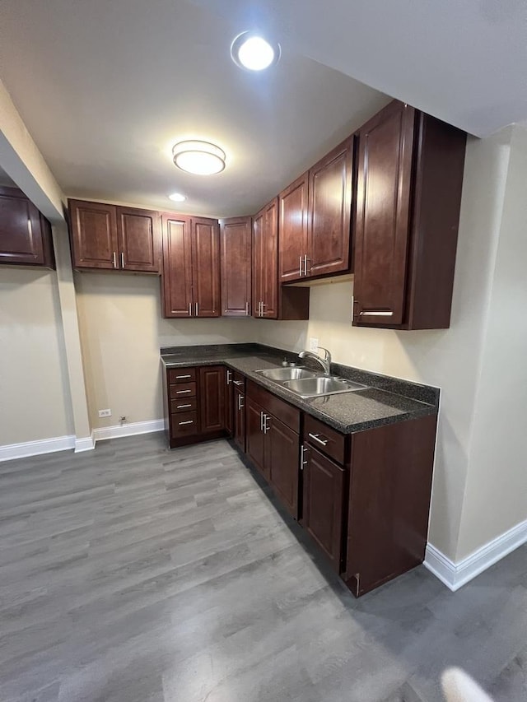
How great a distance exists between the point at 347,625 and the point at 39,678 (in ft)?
4.31

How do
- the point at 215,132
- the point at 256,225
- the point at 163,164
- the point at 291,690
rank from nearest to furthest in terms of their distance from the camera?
the point at 291,690 < the point at 215,132 < the point at 163,164 < the point at 256,225

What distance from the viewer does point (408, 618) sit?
1.36m

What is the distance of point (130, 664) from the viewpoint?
3.87 ft

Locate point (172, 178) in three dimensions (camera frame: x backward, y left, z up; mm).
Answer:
(-2355, 760, 1438)

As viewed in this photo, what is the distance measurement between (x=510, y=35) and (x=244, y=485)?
107 inches

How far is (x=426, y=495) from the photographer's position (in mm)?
1607

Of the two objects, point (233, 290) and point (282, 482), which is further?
point (233, 290)

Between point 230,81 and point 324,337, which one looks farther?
point 324,337

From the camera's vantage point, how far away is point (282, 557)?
66.9 inches

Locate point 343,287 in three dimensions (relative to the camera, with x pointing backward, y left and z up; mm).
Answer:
(-2262, -644, 509)

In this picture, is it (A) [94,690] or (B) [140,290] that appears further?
(B) [140,290]

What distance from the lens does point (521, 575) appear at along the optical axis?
5.18 ft

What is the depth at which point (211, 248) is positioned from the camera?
3.12 m

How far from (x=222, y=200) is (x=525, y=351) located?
8.88 feet

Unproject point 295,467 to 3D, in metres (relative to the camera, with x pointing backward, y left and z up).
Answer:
(-1.77, -0.20, -0.73)

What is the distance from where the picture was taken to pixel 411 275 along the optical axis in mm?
1334

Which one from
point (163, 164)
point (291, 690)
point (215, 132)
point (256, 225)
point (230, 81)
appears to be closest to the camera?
point (291, 690)

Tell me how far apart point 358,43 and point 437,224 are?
31.6 inches

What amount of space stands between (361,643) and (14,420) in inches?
134

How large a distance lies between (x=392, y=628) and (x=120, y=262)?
10.8 feet

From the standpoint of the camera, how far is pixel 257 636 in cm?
128

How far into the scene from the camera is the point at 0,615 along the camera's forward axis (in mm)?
1382
